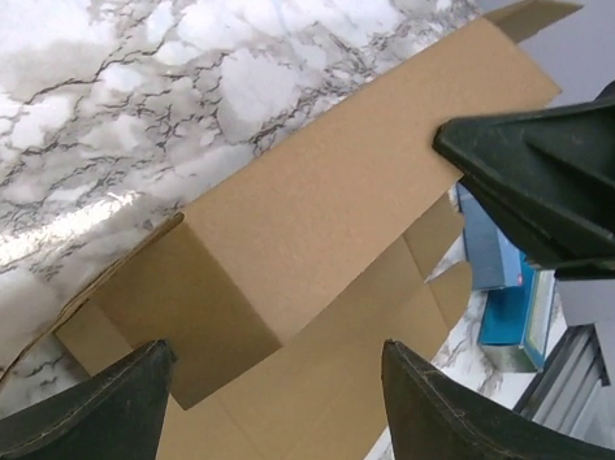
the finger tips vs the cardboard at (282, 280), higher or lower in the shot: lower
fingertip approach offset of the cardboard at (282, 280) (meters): 0.018
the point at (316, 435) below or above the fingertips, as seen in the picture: below
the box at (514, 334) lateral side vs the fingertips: right
